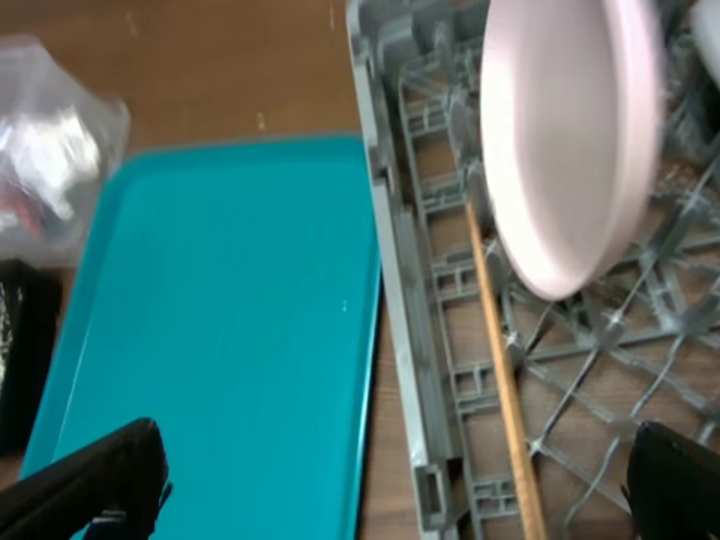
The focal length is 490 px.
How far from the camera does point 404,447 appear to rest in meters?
0.34

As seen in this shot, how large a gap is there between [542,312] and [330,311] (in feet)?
0.53

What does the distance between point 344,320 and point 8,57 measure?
0.40m

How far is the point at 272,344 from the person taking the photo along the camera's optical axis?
39.8 cm

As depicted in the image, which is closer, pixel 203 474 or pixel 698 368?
pixel 698 368

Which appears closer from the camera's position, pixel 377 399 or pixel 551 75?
pixel 551 75

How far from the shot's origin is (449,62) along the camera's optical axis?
39.2cm

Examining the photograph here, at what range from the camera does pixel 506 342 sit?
316mm

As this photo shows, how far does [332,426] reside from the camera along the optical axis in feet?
1.18

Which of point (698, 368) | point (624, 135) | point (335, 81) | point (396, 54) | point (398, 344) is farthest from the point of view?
point (335, 81)

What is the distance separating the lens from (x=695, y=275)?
296 millimetres

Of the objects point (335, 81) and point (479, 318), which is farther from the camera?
point (335, 81)

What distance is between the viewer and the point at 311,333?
0.39 m

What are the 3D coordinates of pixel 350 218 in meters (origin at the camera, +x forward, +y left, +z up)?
(0.408, 0.007, 0.043)

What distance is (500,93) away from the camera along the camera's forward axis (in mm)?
310

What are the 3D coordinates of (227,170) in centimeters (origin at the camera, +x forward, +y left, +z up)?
(47.2, 12.5, 9.5)

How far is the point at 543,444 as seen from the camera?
0.986 ft

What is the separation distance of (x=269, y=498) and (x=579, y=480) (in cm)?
21.6

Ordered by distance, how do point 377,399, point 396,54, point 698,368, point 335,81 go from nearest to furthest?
point 698,368
point 377,399
point 396,54
point 335,81

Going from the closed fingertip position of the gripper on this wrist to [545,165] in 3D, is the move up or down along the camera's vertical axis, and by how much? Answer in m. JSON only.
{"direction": "up", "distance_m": 0.099}

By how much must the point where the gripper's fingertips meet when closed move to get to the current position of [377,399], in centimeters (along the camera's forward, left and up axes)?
(26.0, -0.6, -6.0)

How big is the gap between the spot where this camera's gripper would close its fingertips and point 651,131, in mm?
150

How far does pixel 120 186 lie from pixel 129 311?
133mm

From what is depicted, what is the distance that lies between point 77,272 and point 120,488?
0.46 metres

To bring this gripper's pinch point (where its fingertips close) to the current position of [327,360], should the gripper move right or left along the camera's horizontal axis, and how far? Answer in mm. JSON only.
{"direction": "left", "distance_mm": 31}

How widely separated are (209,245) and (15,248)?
23.9 centimetres

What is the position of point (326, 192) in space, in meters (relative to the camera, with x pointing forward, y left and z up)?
(0.424, 0.028, 0.067)
